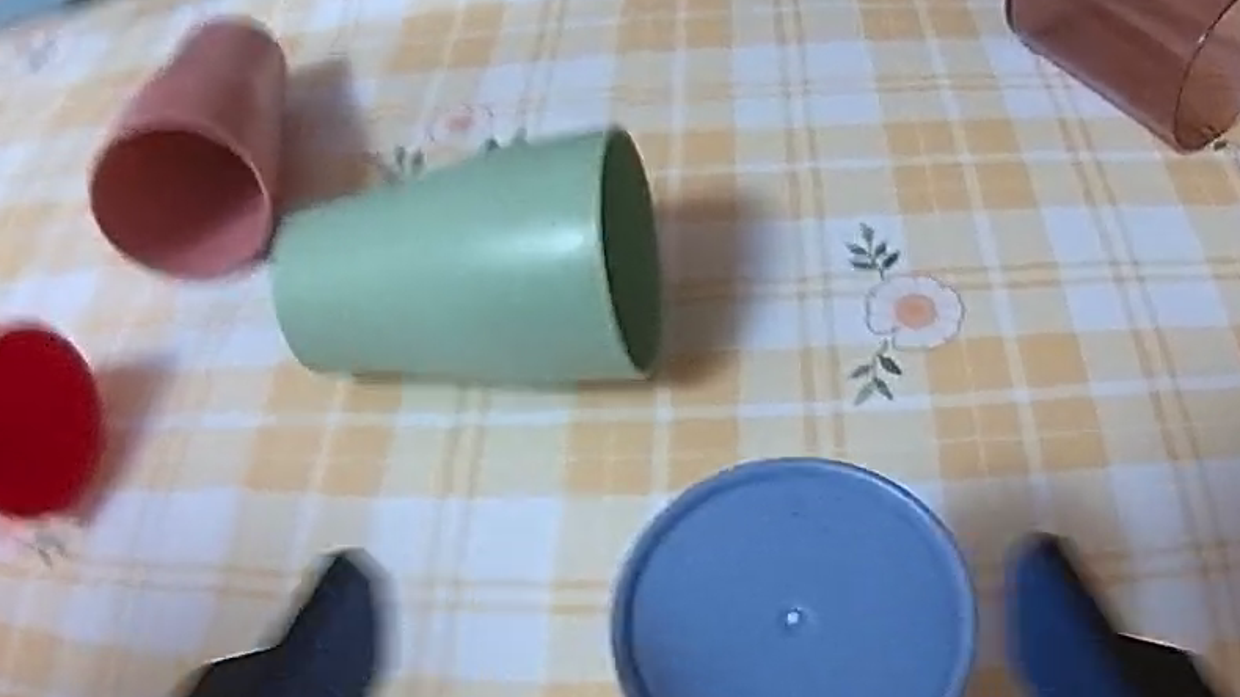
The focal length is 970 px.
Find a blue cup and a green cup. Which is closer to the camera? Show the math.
Blue cup: at (795, 605), depth ≈ 13.4 cm
Green cup: at (507, 264), depth ≈ 24.3 cm
Comparison: 13.4 < 24.3
Closer: blue cup
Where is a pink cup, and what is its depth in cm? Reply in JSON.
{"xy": [184, 165], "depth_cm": 34.1}
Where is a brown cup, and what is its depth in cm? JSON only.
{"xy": [1160, 30], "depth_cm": 29.7}
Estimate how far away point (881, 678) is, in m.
0.125
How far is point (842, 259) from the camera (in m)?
0.308
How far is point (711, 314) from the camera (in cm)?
30.0
